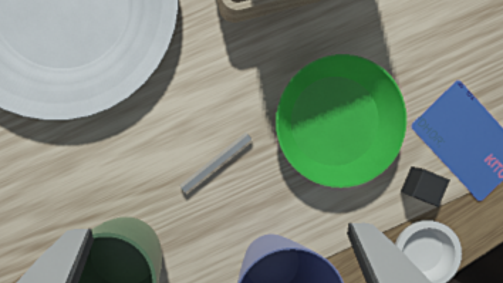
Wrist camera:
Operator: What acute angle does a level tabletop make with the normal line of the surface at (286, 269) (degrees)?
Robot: 90°
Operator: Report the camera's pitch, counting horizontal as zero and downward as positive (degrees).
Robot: 84°
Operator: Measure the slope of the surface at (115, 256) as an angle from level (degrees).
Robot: 0°
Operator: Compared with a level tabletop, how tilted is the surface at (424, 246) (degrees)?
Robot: 0°
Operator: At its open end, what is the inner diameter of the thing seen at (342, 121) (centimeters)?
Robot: 9 centimetres
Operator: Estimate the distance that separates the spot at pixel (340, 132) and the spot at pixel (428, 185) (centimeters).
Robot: 8 centimetres
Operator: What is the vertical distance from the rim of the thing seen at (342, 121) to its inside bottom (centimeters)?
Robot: 2 centimetres
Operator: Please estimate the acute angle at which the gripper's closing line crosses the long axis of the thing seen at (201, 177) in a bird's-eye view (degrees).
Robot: 38°
